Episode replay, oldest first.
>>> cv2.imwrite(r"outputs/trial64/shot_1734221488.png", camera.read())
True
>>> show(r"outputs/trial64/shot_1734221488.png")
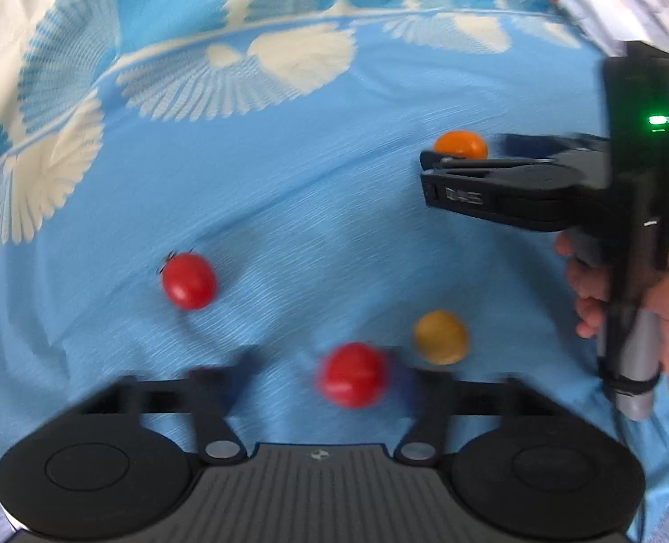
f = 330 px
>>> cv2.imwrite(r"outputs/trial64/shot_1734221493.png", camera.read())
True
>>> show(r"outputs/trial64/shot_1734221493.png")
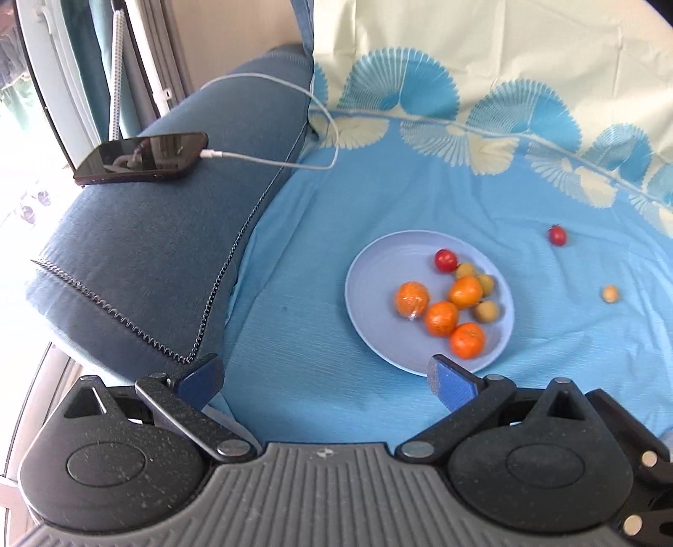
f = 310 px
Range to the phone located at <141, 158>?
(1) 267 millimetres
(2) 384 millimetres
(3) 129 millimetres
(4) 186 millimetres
(1)
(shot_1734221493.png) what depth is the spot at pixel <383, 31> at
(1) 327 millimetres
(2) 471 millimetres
(2)
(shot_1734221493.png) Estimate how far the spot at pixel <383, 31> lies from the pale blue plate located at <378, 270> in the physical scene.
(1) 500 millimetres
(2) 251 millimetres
(1)
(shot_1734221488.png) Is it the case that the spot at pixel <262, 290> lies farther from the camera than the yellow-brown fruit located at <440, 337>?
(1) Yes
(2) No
(1)
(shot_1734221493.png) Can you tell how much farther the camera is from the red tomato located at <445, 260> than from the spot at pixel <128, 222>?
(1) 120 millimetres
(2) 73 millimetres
(1)
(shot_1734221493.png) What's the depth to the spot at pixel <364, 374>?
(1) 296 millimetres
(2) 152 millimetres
(1)
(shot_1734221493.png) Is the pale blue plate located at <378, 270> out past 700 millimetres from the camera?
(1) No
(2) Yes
(1)
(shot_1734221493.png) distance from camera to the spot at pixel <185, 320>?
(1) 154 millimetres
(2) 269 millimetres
(2)
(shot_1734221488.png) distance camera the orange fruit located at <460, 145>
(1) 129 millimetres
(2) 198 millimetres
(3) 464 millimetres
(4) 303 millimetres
(2)
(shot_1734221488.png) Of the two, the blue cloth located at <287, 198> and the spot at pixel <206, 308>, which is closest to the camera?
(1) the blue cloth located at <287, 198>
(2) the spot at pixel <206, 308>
(2)
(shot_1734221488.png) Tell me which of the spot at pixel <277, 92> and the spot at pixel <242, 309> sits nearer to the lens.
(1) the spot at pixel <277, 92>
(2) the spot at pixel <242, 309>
(2)
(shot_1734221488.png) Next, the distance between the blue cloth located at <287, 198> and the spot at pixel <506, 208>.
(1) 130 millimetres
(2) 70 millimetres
(1)
